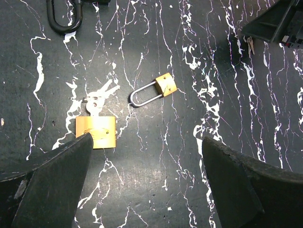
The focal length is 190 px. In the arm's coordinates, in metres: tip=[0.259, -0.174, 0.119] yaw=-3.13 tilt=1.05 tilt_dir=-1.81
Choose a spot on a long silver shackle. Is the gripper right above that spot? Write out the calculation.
Long silver shackle: at (145, 87)
Spot straight below the gripper: (115, 138)
Error right in the image ≈ 0.040 m
Error up in the image ≈ 0.072 m
Image right, in the arm's axes = (cos(yaw), sin(yaw)) = (cos(-3.13), sin(-3.13)) = (-1.000, -0.012)
Image up, in the arm's axes = (-sin(yaw), cos(yaw)) = (0.012, -1.000)
Move = error right × image right + error up × image up = 0.040 × (-1.000, -0.012) + 0.072 × (0.012, -1.000) = (-0.039, -0.072) m
Target = tip + move = (0.259, -0.174) + (-0.039, -0.072) = (0.220, -0.246) m
Length of the move = √((-0.039)² + (-0.072)²) = 0.082 m
Lined up (within 0.02 m)? 0.082 ≥ 0.02, so no
